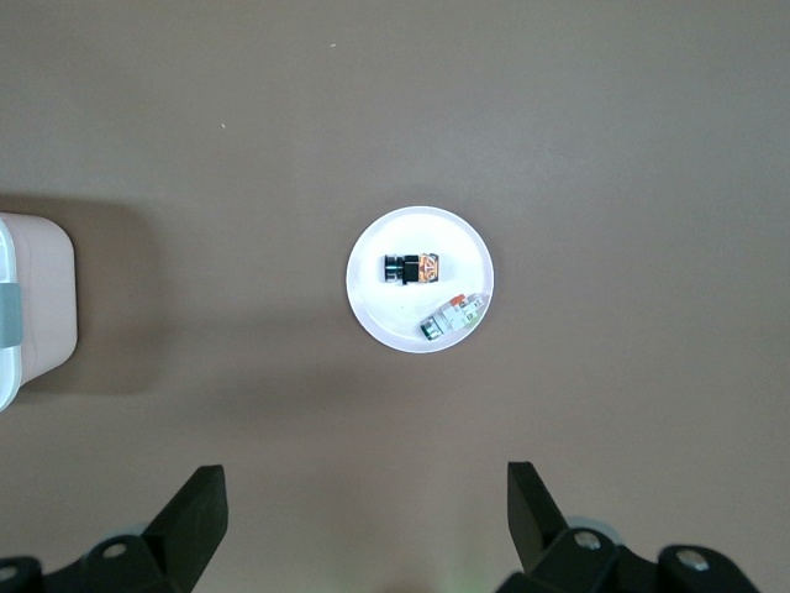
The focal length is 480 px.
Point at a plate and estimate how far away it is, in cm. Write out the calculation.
Position in the image: (390, 309)
Edge pixels: (346, 279), (493, 279)
Span in pixels = 493 − 346 = 147 px
Real span ≈ 18.5 cm
Depth = focal length × real span ÷ span in pixels = 480 × 18.5 ÷ 147 = 60.4 cm
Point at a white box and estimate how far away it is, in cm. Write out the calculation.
Position in the image: (37, 250)
Edge pixels: (38, 216), (38, 376)
Span in pixels = 376 − 216 = 160 px
Real span ≈ 18.9 cm
Depth = focal length × real span ÷ span in pixels = 480 × 18.9 ÷ 160 = 56.7 cm
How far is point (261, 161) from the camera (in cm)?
59.7
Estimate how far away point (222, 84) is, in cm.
58.4
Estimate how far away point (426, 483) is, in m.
0.654
